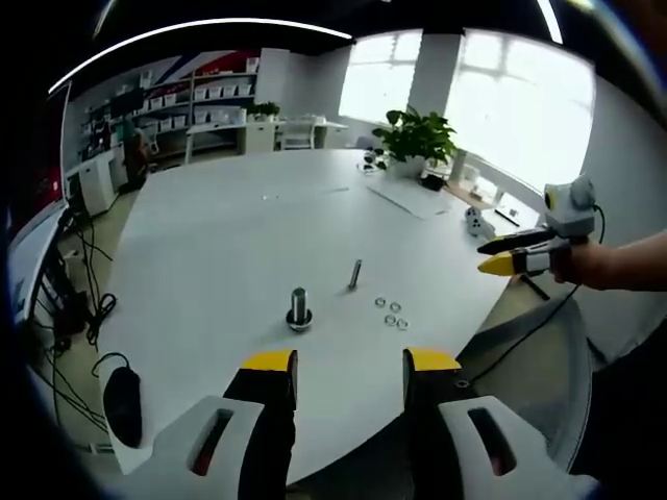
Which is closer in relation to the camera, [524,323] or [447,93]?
[524,323]

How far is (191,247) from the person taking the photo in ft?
1.230

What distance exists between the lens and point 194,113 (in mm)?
3143

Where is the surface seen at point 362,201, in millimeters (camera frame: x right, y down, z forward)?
(46, -161, 673)

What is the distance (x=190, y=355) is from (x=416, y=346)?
1.059ft

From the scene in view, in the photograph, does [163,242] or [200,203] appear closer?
[163,242]

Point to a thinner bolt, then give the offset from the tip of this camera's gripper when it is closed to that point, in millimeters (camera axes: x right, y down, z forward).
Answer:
(354, 275), offset (14, -15, 226)

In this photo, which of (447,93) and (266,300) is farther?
(447,93)

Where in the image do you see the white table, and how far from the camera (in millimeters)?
(219, 229), 438 millimeters

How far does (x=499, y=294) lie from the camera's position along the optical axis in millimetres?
419

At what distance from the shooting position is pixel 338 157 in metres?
1.092

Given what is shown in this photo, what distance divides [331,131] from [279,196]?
113.13 inches

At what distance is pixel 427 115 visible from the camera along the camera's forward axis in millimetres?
2243

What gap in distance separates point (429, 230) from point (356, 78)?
13.023ft

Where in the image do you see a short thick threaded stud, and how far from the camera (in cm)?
[299,309], 26.6 cm

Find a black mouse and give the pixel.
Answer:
(122, 405)

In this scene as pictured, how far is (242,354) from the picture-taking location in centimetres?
24.0

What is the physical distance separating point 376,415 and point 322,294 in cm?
20.5

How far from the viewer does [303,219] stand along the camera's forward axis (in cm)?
52.6

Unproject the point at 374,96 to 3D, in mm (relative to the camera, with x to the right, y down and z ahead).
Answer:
(449, -2587, 2946)

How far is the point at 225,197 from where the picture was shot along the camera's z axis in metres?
0.564
